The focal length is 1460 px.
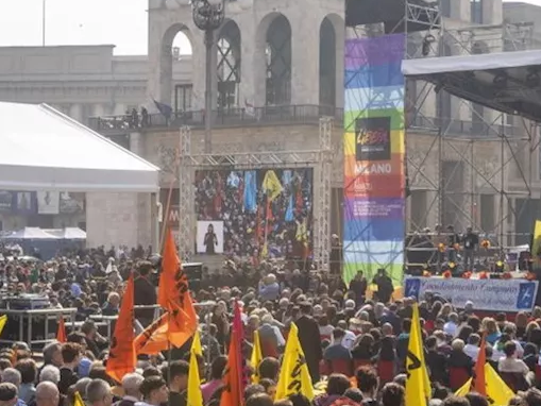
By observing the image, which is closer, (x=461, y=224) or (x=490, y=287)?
(x=490, y=287)

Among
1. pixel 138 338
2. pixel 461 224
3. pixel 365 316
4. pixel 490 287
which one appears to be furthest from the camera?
pixel 461 224

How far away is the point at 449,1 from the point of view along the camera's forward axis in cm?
6787

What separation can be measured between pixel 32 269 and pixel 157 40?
2631 cm

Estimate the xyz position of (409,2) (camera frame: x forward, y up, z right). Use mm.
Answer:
(36655, 5010, 3482)

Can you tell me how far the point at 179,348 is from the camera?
18.1 m

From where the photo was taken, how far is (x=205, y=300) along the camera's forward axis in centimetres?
2985

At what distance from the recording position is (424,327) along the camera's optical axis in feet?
68.0

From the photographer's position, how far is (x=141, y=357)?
19.0 meters

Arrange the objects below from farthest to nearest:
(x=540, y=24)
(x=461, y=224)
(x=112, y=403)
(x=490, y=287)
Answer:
(x=540, y=24)
(x=461, y=224)
(x=490, y=287)
(x=112, y=403)

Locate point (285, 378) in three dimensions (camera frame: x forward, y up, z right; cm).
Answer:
(1250, -151, 13)

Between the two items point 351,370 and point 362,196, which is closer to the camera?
point 351,370

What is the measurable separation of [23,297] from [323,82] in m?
43.8

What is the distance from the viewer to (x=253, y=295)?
96.1 feet

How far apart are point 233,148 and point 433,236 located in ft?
64.3

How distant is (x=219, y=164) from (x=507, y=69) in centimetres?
1109

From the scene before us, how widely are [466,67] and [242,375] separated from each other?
2186 cm

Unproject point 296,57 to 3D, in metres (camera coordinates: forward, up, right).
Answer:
(61.56, 6.10, 1.07)

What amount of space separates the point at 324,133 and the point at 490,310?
10.3m

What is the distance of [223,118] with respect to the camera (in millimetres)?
59859

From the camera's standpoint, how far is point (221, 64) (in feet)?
216

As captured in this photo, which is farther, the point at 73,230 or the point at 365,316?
the point at 73,230

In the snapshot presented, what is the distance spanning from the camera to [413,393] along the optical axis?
923 centimetres
